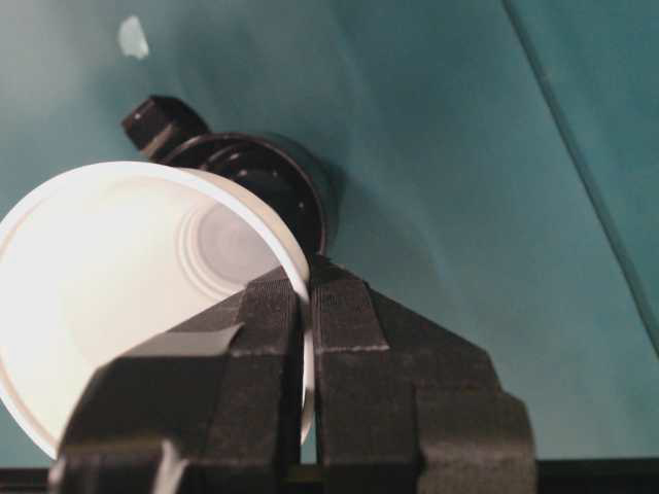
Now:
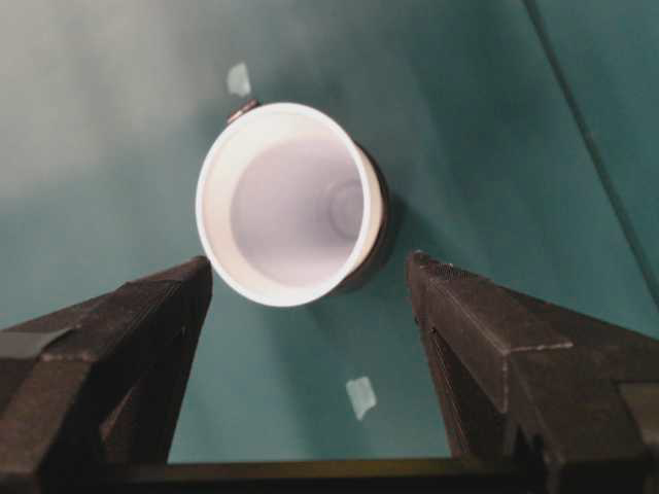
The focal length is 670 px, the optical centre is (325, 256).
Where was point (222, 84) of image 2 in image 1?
[115, 45]
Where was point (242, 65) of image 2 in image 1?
[134, 18]
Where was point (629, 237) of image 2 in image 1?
[589, 191]
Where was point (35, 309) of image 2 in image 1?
out of view
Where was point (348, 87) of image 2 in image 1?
[263, 39]
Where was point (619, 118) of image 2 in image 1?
[578, 56]
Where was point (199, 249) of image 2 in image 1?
hidden
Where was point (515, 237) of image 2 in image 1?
[466, 201]
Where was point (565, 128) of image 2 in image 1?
[517, 71]
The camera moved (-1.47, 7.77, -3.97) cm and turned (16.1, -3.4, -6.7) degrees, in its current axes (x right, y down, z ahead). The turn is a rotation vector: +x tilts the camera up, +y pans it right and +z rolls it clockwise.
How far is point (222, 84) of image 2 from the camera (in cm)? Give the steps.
In image 1: (115, 45)
Lens distortion: small
Corrected for the turn = (115, 45) rotated by (-16.1, 3.4, 6.7) degrees = (181, 222)
Disparity in y = 222 − 84 = 138 px
Pixels from centre = 222 − 256 = -34 px
Depth = (focal length × move down − pixels from centre × move ahead) / disparity = (670 × 7.77 − (-34) × (-3.97)) / 138 = (5205.9 − 134.98) / 138 = 5070.92 / 138 = 36.7 cm
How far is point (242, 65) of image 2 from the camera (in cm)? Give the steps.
In image 1: (134, 18)
Lens distortion: small
Corrected for the turn = (134, 18) rotated by (-16.1, 3.4, 6.7) degrees = (203, 200)
Disparity in y = 200 − 65 = 135 px
Pixels from centre = 200 − 256 = -56 px
Depth = (focal length × move down − pixels from centre × move ahead) / disparity = (670 × 7.77 − (-56) × (-3.97)) / 135 = (5205.9 − 222.32) / 135 = 4983.58 / 135 = 36.9 cm
